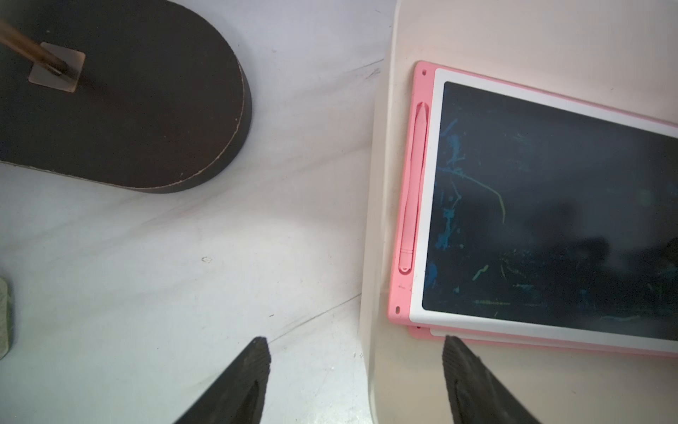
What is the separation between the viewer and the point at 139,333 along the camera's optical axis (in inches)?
6.18

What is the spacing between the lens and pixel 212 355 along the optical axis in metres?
0.162

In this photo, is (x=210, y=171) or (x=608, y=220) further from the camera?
(x=608, y=220)

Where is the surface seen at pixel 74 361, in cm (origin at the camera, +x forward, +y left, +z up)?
(15.1, 17.5, -8.9)

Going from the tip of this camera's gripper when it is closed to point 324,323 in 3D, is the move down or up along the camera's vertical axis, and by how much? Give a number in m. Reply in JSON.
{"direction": "down", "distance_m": 0.025}

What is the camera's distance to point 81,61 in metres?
0.147

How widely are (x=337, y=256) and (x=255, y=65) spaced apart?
149 mm

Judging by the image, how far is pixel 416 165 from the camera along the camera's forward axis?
0.175 meters

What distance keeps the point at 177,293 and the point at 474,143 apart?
0.234 metres

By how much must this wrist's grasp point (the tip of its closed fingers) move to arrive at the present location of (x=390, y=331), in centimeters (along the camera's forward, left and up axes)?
(7.5, -2.9, -2.9)

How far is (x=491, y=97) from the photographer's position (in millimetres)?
182

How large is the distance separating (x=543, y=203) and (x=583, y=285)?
0.068m

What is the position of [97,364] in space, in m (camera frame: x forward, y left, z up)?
(0.152, 0.162, -0.091)

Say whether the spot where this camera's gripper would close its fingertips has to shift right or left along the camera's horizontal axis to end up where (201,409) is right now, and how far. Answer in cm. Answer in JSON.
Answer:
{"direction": "left", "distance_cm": 4.1}

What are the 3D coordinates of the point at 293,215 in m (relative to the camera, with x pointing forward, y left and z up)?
(0.176, 0.041, -0.002)

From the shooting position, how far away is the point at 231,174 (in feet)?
0.566

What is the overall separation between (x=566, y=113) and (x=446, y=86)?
0.102 metres

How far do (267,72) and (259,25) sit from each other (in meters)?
0.036

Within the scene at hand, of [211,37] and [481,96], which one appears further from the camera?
[481,96]

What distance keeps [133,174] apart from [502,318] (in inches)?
10.45

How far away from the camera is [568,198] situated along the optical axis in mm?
185

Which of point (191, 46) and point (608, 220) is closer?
point (191, 46)

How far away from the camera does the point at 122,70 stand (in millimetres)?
150

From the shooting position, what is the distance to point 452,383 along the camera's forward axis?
7.0cm

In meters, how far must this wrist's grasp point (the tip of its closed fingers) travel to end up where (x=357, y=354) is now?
0.093
